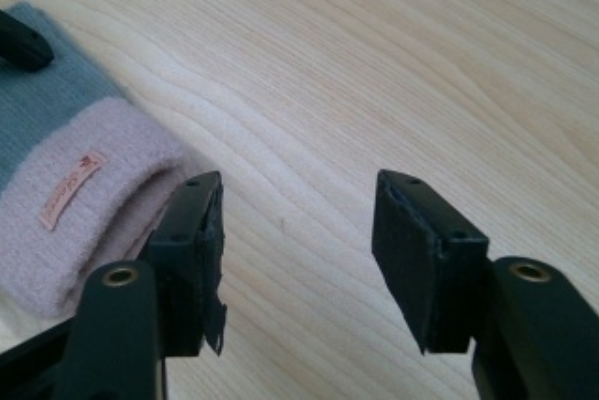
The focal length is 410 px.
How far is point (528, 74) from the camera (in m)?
0.224
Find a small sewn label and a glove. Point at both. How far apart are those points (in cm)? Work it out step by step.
Small sewn label: at (94, 160), depth ~ 14.9 cm
Glove: at (66, 190), depth ~ 14.5 cm
Difference in the image plane ~ 1.4 cm
Depth difference = 14.9 - 14.5 = 0.4 cm
Total distance = sqrt(difference in the image plane**2 + depth difference**2) = sqrt(1.4**2 + 0.4**2) = 1.5 cm
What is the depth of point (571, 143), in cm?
20.6
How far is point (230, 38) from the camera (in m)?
0.228
